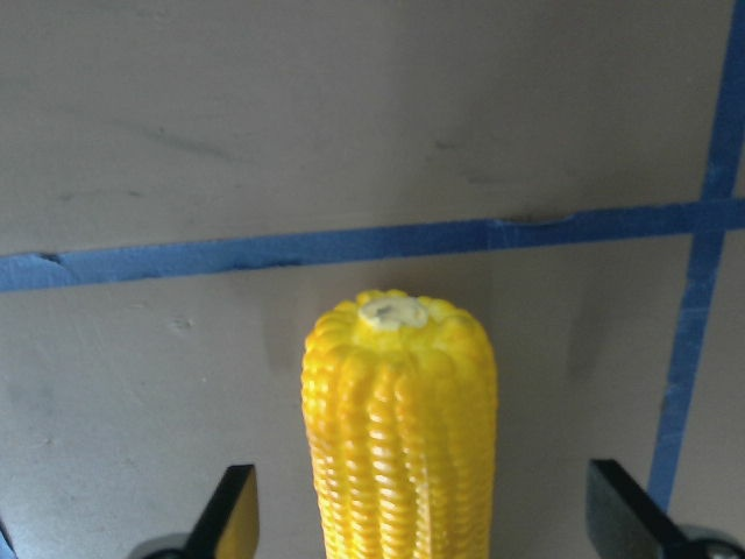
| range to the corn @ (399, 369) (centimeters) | 12.5 |
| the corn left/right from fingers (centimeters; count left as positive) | 0.7 |
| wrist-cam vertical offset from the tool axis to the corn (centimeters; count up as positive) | 4.1 |
